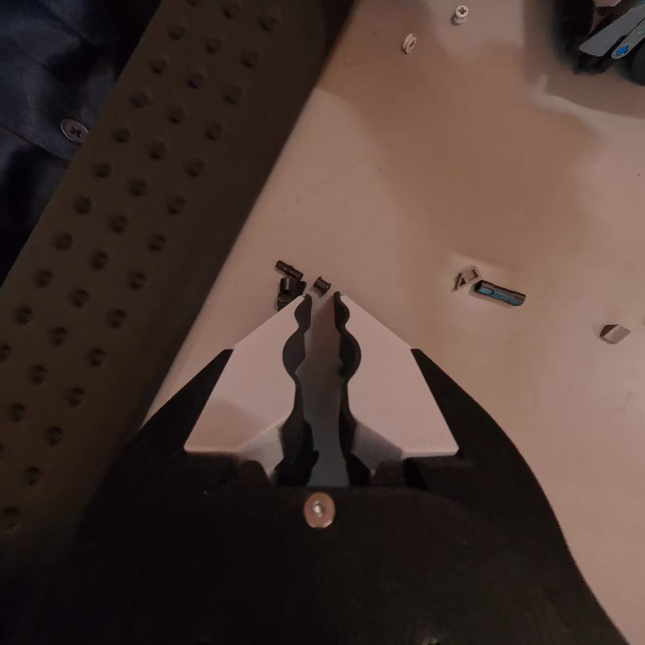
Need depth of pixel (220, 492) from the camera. Roughly 5.2 cm.
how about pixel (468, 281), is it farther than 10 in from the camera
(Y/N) N.
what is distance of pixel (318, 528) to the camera Roughly 4.7 cm.
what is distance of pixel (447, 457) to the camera Roughly 6.3 cm.
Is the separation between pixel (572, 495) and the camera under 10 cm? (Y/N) N.
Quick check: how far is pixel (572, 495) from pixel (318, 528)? Roughly 17.2 cm.
